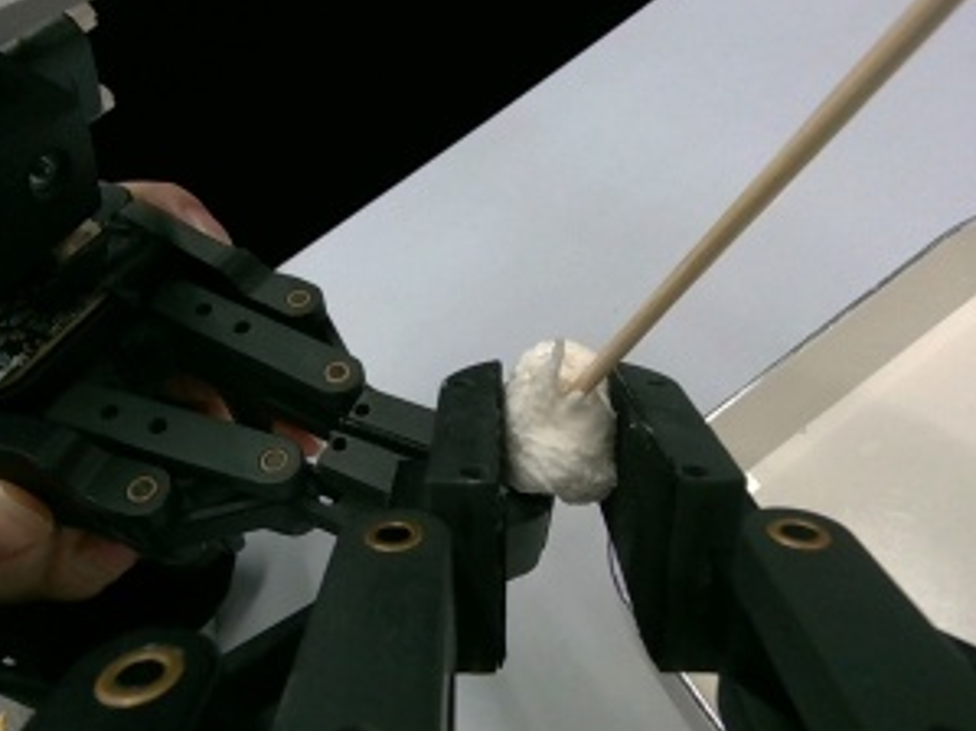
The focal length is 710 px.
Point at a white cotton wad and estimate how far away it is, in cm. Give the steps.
Location: (559, 422)
Opposite edges: (561, 341), (561, 500)
Span in the image = 500 - 341 = 159 px
True span ≈ 2.2 cm
Depth = focal length × true span / span in the image = 710 × 2.2 / 159 = 9.8 cm
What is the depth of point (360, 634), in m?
0.055
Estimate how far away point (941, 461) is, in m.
0.160
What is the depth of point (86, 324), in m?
0.134
